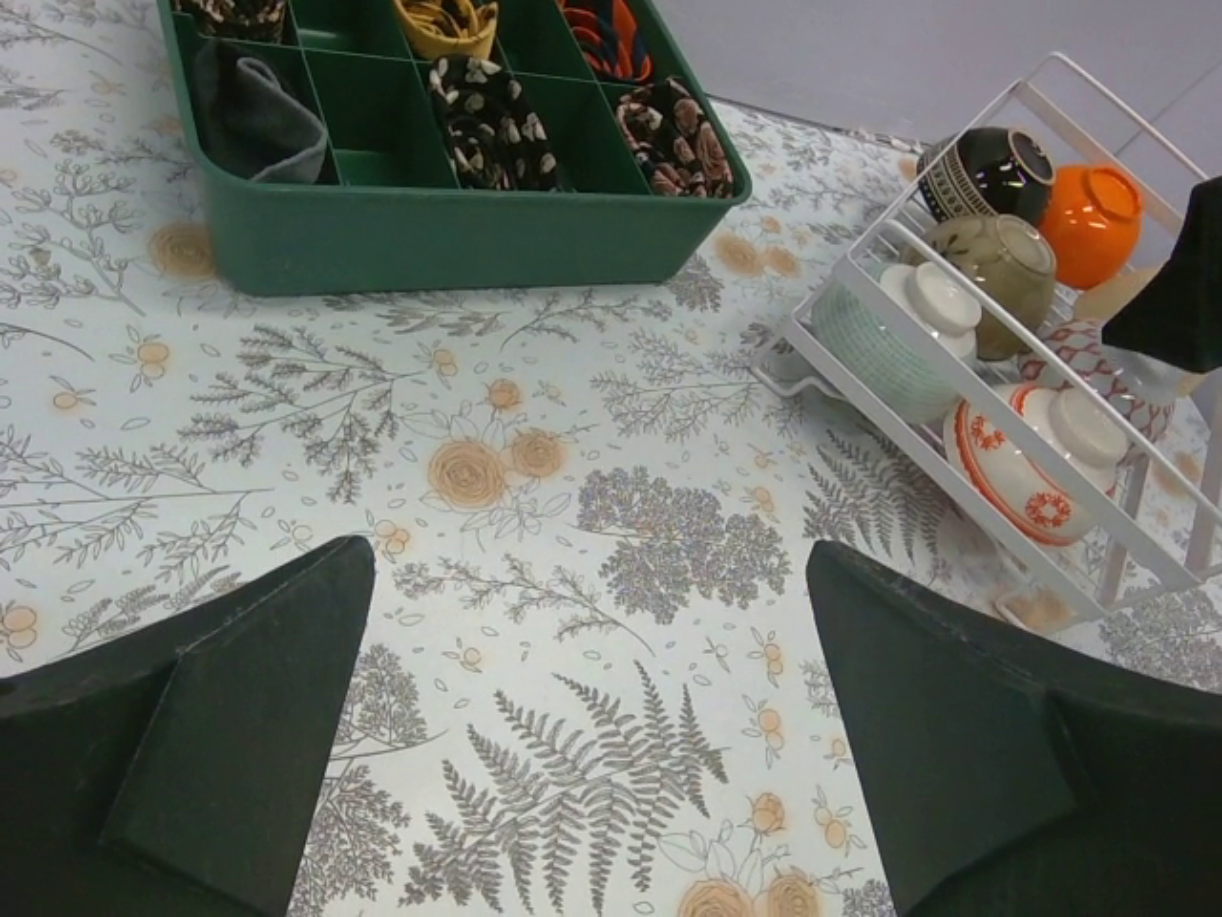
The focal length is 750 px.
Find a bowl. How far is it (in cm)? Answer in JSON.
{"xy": [995, 170], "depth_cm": 55.5}
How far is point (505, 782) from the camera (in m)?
0.32
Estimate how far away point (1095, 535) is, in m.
0.56
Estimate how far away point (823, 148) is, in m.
0.68
